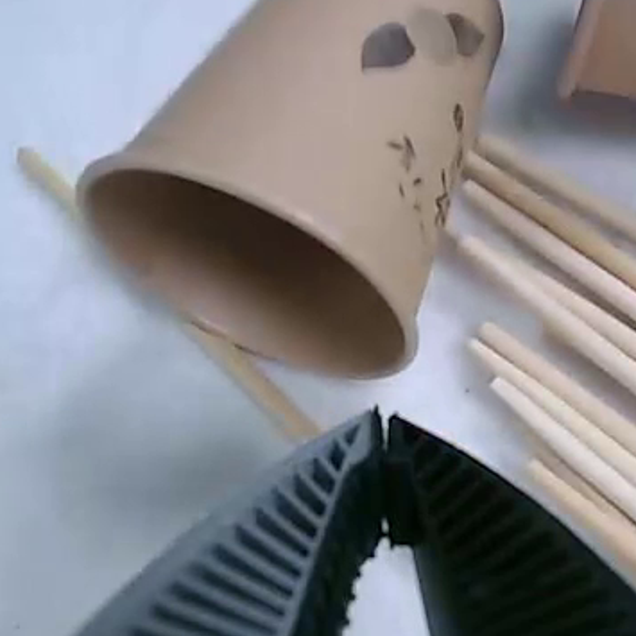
Determine the length of the brown paper cup @ <275, 203>. A rough figure will do.

92 mm

How far should the jaws open to grab the brown paper cup @ <275, 203>? A rough figure will do.

55 mm

